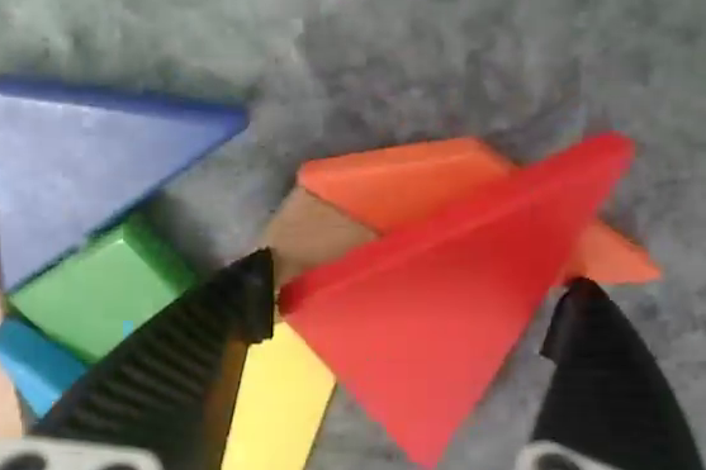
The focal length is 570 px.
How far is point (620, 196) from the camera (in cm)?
11.7
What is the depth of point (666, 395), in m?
0.085
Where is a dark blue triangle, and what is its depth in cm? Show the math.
Pixel: (77, 160)
Endpoints: (39, 82), (128, 207)
Apparent size = √((128 − 39)² + (207 − 82)²) = 153 px
Actual size ≈ 2.9 cm
Depth = focal length × actual size ÷ apparent size = 570 × 2.9 ÷ 153 = 10.8 cm
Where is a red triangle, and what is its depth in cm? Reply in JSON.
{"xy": [458, 293], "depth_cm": 11.2}
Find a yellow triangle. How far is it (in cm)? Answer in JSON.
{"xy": [275, 406], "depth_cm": 14.0}
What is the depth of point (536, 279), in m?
0.110
